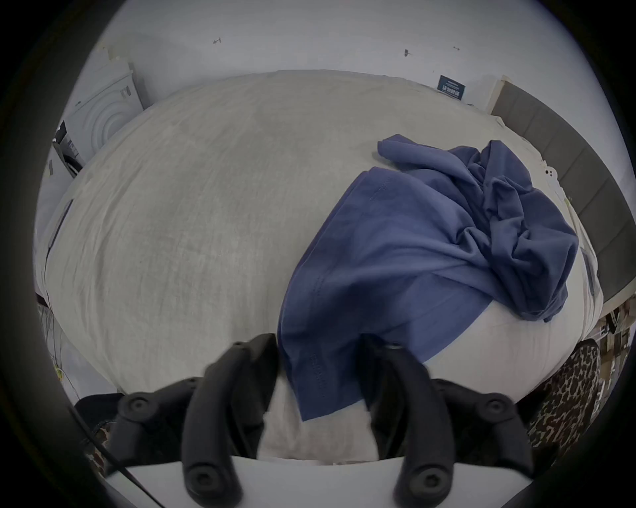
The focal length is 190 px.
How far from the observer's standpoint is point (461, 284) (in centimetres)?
15.0

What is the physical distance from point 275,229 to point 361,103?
1.094 ft

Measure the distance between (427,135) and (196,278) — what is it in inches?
14.72

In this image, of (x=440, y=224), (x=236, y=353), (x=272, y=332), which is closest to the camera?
(x=236, y=353)

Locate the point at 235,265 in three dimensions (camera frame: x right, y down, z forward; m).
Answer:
(-0.061, 0.008, 0.129)

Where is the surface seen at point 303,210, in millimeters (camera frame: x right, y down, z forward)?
(-12, -37, 153)

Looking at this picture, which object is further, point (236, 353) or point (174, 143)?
point (174, 143)

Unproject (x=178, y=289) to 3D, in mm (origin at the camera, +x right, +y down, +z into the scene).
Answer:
(-109, 27, 118)

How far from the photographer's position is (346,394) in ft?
0.360

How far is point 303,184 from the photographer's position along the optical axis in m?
0.168

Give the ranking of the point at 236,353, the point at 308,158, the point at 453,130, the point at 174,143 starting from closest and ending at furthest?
1. the point at 236,353
2. the point at 308,158
3. the point at 174,143
4. the point at 453,130

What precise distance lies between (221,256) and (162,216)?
0.099 meters

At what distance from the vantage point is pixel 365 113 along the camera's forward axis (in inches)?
10.11

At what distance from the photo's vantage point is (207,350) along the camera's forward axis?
0.101m

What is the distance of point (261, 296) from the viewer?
0.395 feet

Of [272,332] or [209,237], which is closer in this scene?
[272,332]

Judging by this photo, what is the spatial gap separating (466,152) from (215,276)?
11.92 inches

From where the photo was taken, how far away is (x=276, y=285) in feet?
0.407

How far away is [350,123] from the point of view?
0.764 feet

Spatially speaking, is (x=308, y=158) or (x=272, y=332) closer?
(x=272, y=332)

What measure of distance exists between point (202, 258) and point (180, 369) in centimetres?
8.7

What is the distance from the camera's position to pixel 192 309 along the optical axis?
0.112 metres

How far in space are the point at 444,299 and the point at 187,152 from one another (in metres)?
0.361
